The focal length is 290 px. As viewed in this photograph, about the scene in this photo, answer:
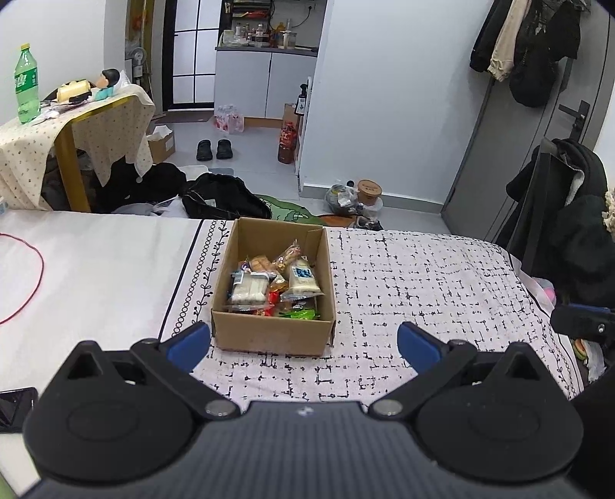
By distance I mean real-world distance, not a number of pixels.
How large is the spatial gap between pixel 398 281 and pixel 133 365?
533mm

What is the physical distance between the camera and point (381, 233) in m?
0.650

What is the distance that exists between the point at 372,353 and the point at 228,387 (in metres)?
0.225

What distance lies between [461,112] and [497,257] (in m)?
1.107

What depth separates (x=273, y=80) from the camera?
7.143 ft

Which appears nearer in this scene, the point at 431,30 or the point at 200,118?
the point at 431,30

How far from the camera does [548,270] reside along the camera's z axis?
527 millimetres

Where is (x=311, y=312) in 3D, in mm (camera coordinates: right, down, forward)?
(11, 84, 419)

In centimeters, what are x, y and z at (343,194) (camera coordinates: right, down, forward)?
(20.1, -32.2, 144.7)

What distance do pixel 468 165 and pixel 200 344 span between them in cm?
175.4

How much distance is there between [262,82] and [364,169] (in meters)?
1.411

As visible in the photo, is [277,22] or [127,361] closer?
[127,361]

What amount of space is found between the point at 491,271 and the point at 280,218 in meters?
1.042

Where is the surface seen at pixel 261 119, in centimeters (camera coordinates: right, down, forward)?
(-39.4, -126.3, 241.8)

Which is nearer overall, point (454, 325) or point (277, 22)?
point (454, 325)

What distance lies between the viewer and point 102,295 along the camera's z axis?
1.389 ft

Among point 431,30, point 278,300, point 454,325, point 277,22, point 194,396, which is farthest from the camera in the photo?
point 277,22

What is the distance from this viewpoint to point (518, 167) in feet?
3.370

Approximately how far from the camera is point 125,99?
22.45 inches

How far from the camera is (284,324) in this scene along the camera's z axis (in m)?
0.341

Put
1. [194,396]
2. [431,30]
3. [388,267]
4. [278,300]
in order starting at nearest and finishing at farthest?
[194,396]
[278,300]
[388,267]
[431,30]

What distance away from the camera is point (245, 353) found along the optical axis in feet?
1.309

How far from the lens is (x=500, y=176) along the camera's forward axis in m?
1.167
